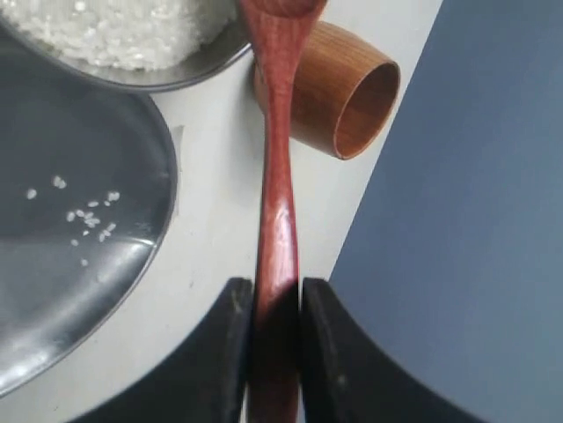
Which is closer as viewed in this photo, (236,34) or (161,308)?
(236,34)

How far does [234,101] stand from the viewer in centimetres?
29.0

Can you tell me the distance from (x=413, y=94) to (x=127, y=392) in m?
0.531

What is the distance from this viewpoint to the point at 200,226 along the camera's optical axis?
332 millimetres

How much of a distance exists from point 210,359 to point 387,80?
0.783 ft

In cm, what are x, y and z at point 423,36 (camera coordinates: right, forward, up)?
(15.6, 47.4, 17.0)

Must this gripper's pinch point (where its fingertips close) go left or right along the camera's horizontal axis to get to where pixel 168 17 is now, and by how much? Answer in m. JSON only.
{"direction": "left", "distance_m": 0.039}

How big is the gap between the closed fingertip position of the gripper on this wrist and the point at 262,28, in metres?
0.081

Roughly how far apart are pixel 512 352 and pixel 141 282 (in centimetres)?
49.4

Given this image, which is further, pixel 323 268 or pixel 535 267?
pixel 323 268

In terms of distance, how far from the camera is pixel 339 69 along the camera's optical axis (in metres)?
0.242

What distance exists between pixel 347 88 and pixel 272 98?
12.5 cm

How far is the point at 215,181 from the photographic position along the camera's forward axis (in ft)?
1.041

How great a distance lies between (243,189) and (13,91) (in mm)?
197

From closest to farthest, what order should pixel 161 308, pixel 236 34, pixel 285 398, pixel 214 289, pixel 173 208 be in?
pixel 285 398
pixel 236 34
pixel 173 208
pixel 161 308
pixel 214 289

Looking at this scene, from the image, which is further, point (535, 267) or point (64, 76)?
point (535, 267)

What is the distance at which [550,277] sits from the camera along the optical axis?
51.8cm

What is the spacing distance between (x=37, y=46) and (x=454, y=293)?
58.1cm

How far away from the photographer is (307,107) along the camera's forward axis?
252 mm

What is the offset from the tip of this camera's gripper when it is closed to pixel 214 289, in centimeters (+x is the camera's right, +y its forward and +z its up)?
(-6.0, 27.8, -5.6)

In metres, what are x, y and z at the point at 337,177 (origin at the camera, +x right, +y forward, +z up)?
(0.065, 0.489, 0.018)

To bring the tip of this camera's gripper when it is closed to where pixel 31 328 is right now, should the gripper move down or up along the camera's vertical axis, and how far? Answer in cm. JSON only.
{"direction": "down", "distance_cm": 4.4}

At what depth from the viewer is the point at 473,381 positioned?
0.606m

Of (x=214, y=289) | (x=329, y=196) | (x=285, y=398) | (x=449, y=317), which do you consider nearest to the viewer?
(x=285, y=398)

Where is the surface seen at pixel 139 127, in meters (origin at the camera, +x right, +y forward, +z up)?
(-0.072, 0.222, 0.034)

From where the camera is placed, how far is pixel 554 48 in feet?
1.513

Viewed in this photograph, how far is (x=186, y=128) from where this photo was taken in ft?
0.877
